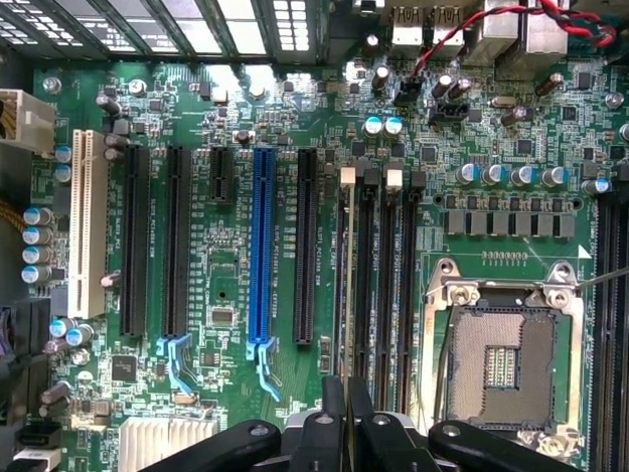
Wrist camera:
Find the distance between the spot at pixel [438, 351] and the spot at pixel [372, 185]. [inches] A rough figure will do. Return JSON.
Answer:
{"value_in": 3}
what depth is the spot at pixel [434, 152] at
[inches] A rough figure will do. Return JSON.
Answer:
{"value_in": 8}
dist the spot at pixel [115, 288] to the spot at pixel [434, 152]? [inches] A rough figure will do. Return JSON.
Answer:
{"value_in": 7}
